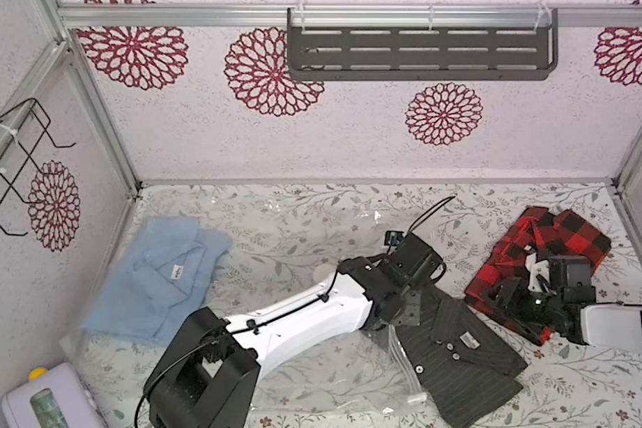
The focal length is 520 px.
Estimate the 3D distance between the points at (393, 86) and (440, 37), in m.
0.161
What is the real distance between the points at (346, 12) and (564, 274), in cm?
58.6
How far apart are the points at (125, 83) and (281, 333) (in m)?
0.786
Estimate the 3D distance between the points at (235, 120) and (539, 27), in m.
0.645
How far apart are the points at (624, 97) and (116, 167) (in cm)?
114.0
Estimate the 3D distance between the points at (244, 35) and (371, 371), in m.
0.675
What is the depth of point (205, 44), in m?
1.007
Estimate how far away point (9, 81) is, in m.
0.847
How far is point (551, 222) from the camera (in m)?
1.113
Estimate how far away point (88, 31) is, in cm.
98.2
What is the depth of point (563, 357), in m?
0.959
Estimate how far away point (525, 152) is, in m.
1.228
